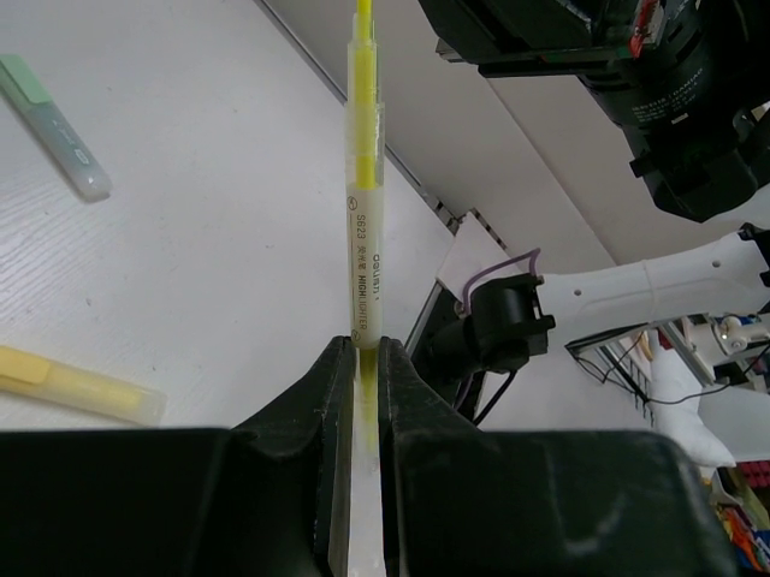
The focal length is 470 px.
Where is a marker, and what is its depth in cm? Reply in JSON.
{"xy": [30, 99], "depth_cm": 34.2}
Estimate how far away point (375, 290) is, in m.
0.136
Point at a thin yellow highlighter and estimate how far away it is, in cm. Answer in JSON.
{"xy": [365, 108], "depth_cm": 11.6}
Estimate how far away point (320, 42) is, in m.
0.675
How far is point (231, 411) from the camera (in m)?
0.364
